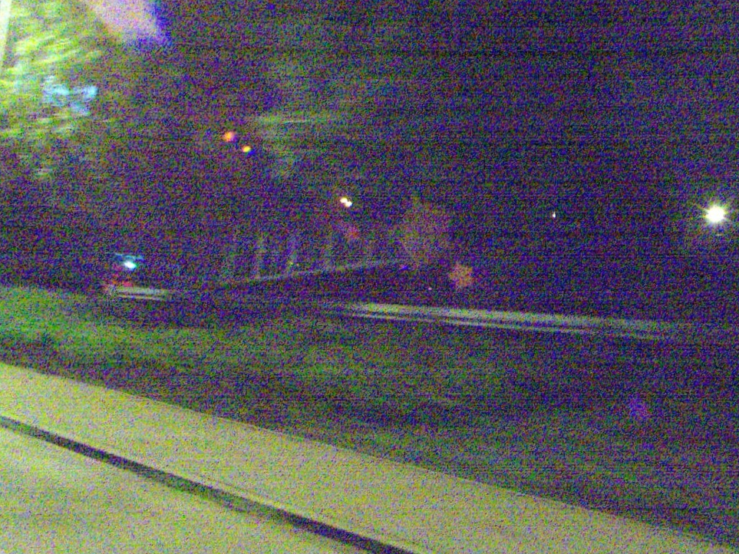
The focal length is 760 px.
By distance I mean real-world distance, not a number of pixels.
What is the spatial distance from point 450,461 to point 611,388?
3.02m

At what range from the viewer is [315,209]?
30967mm

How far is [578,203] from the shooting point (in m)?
24.3

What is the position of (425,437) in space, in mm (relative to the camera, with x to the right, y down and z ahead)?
(701, 1943, 9453)

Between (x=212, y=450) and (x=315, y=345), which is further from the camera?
(x=315, y=345)

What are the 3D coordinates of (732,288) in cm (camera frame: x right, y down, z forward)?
(952, 20, 1871)

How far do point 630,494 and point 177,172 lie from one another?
43.1 ft

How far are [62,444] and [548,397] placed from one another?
19.1 ft

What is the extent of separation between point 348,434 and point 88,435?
3004 mm

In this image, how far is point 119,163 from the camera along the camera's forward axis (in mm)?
17227

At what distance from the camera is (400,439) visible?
9417mm

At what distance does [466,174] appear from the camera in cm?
982

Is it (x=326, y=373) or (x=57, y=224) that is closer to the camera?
(x=326, y=373)

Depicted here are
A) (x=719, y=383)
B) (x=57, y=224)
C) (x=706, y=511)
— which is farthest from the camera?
(x=57, y=224)

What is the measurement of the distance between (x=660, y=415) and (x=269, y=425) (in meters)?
5.21

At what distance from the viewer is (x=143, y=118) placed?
18.6 meters

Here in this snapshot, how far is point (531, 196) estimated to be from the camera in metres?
10.7

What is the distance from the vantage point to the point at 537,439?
890 centimetres

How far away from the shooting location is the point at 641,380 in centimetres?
1028

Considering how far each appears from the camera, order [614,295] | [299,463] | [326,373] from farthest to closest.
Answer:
[614,295]
[326,373]
[299,463]

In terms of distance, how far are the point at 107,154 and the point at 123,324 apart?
3433 millimetres

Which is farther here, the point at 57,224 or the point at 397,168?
the point at 57,224

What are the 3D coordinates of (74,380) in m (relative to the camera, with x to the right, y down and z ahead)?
(-4.85, 1.72, 13.77)
